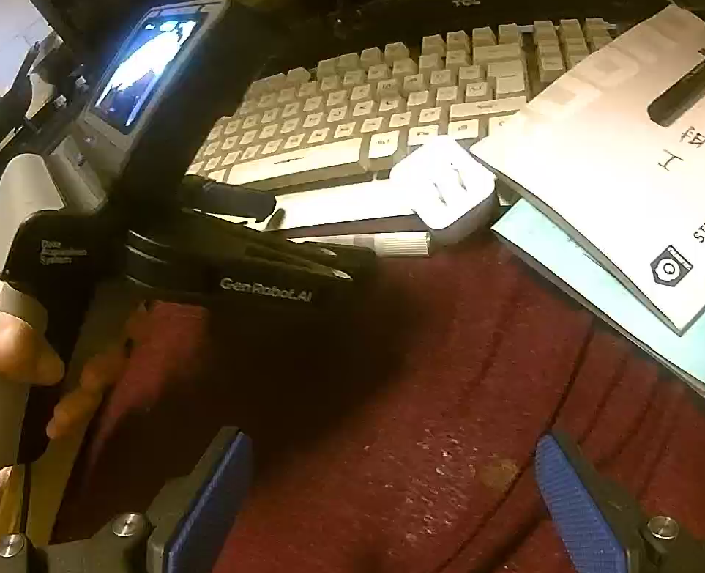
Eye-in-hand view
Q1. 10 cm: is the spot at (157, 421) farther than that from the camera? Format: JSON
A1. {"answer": true}

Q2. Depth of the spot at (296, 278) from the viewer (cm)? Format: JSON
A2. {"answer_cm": 16.3}

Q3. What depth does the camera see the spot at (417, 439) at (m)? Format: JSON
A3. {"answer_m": 0.170}

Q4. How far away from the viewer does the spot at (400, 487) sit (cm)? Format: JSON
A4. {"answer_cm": 16.0}

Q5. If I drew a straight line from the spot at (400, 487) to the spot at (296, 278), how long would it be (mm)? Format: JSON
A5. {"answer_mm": 89}

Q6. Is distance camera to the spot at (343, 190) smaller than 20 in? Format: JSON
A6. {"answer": true}

